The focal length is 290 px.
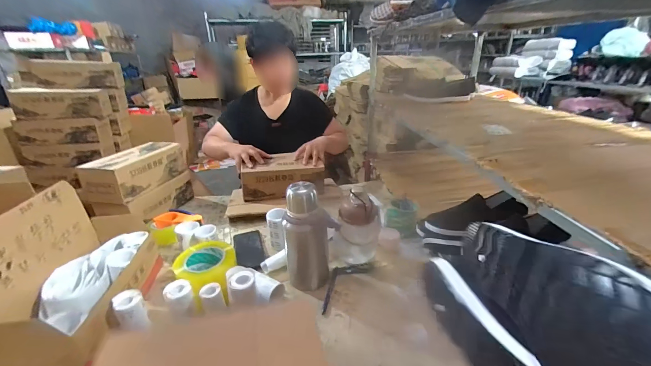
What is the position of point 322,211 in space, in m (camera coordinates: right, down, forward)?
(-0.007, 0.062, 0.628)

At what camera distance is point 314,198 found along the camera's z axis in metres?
0.609

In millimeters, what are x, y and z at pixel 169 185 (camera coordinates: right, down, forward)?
(-568, 7, 1049)

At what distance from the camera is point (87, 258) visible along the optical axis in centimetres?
60.9

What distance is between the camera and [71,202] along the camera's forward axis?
0.638 meters

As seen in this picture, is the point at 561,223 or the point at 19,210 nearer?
the point at 561,223

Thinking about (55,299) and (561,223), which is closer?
(561,223)

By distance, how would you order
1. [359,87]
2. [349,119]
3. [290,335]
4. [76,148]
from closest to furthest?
[290,335] < [76,148] < [359,87] < [349,119]

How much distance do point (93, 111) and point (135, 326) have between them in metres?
1.218

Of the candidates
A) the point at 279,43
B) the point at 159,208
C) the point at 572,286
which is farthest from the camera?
the point at 279,43

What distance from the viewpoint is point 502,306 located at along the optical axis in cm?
27.9

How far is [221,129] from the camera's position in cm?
127.4

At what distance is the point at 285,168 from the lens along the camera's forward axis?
1.069 m

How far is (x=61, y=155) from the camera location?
131.2 cm

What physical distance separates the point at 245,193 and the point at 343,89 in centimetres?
182.0

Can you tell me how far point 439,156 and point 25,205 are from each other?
4.650 ft

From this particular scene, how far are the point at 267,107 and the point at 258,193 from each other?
47.1cm

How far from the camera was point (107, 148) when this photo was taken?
56.60 inches

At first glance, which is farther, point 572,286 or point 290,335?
point 290,335

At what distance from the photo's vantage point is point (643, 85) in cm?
191.3

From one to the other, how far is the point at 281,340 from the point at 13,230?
51.7cm

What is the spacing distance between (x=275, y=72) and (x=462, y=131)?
0.853m

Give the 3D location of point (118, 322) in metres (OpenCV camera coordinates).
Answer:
(-0.377, 0.254, 0.524)
